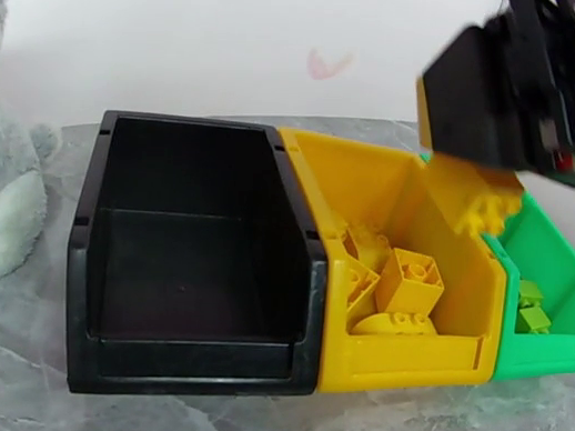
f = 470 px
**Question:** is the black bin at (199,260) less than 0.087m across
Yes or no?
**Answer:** no

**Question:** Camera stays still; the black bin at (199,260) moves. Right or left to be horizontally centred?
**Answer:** right

